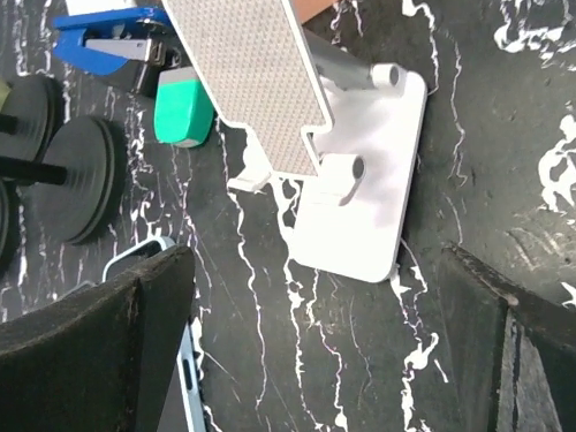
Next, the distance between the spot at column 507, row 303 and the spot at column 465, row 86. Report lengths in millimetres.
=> approx. 173mm
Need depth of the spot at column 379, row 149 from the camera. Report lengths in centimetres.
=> approx. 25.6cm
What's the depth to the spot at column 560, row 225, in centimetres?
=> approx. 20.4cm
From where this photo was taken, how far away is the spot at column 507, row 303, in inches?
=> approx. 3.7in
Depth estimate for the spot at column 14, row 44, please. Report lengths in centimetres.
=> approx. 59.1cm
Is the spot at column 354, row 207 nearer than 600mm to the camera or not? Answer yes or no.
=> yes
